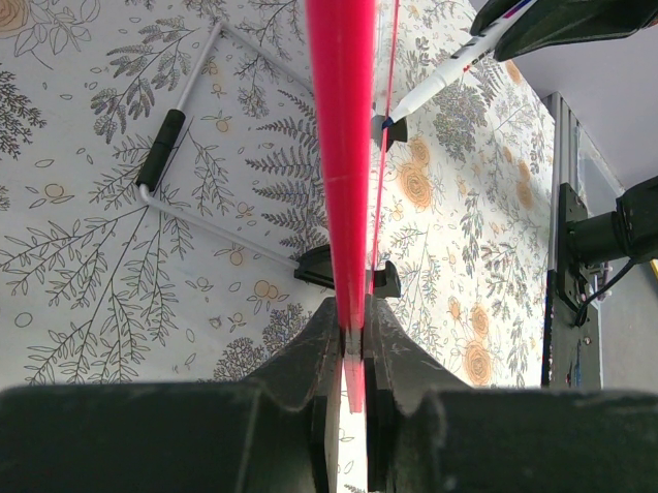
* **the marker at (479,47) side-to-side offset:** Right by 0.054 metres.
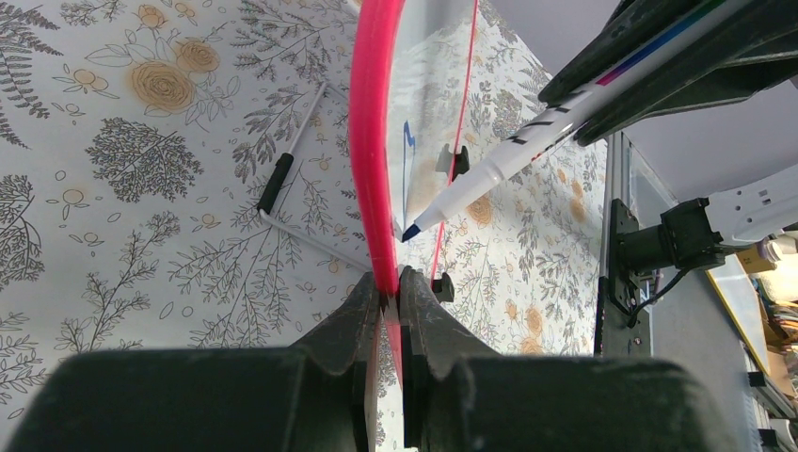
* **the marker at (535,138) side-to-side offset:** Right by 0.041 metres.
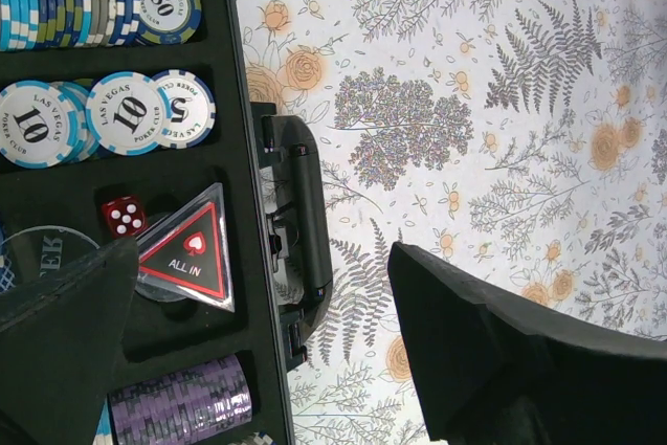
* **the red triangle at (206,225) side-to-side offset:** Left by 0.031 metres.
